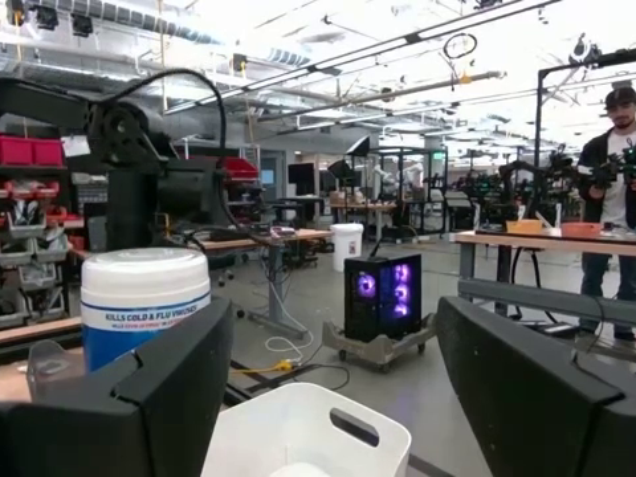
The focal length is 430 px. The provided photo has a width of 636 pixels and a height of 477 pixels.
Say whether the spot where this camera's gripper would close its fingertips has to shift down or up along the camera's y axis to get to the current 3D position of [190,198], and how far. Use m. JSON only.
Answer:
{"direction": "up", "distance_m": 0.064}

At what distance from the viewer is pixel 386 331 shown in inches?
87.76

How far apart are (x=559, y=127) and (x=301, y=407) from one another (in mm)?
4304

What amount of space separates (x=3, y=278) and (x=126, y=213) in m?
2.040

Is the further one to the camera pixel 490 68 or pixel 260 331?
pixel 490 68

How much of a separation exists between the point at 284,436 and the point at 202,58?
4945 millimetres

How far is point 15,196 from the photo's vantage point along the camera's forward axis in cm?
203.5

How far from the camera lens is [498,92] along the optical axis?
5.129 m

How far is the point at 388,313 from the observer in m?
2.245

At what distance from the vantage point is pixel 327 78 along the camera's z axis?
524.0 centimetres

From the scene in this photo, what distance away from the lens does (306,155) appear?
529.8 centimetres

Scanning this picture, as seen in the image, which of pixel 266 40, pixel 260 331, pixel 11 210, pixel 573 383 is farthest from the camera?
pixel 266 40

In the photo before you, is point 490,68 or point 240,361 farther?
point 490,68

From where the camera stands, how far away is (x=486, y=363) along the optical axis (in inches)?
3.32

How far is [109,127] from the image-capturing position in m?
0.459

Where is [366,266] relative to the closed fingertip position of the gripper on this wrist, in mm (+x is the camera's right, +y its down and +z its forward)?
(243, 129, 2138)

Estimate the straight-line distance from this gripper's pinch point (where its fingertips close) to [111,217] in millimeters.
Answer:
439

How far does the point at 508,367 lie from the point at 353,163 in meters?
5.096

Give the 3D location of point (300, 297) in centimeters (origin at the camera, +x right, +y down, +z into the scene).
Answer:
(-16.5, 52.0, 378.7)

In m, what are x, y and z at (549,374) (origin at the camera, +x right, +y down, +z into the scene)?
(0.036, 0.021, 0.068)

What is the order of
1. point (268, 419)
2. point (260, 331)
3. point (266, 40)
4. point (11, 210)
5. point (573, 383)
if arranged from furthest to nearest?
point (266, 40) > point (260, 331) > point (11, 210) > point (268, 419) > point (573, 383)

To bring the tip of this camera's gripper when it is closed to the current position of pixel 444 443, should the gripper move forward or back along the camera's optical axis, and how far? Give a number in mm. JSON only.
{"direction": "forward", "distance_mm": 1584}

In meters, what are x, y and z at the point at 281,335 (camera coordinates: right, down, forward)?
(-0.248, 0.650, 2.851)

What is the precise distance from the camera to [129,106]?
46.0 cm

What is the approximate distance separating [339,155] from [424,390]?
12.224 ft

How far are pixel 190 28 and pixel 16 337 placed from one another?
372.1cm

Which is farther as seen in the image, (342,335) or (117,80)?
(117,80)
